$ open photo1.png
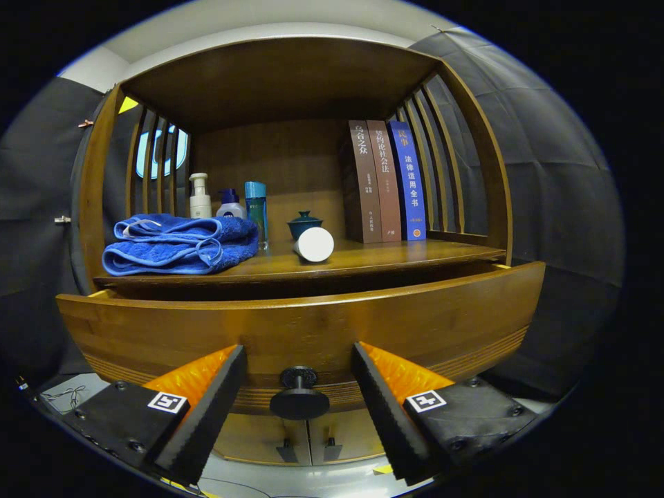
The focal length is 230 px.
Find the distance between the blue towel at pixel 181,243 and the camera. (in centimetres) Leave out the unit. 19.8
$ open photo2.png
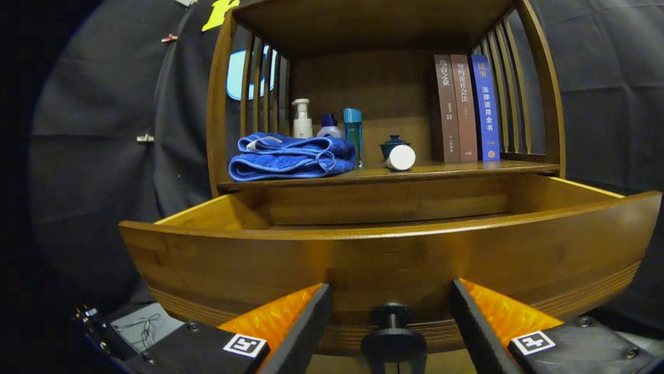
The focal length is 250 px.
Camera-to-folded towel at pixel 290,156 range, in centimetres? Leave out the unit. 35.6
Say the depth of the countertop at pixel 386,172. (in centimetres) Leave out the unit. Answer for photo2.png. 33.6
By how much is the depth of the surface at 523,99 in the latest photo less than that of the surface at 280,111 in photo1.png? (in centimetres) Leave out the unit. 12.0
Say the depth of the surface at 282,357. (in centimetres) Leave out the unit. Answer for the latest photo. 6.9
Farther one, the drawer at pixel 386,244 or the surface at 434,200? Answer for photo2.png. surface at 434,200
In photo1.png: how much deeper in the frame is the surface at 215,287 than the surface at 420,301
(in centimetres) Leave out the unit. 4.1
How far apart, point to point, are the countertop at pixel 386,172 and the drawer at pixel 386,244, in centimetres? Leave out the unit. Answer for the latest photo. 21.6
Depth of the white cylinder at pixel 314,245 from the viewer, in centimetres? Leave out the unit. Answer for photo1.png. 23.0
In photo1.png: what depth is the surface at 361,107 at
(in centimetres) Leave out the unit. 44.6
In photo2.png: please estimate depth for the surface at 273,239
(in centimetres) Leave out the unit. 14.7
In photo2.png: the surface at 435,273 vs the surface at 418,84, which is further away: surface at 418,84
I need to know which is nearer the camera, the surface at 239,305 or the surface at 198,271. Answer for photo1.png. surface at 239,305
